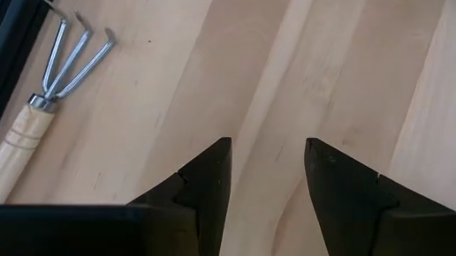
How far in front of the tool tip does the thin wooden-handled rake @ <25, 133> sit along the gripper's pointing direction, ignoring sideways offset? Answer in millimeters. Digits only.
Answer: 54
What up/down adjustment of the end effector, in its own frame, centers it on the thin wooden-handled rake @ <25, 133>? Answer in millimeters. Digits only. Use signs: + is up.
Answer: -21
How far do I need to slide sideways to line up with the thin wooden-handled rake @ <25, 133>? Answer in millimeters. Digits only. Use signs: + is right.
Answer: -138
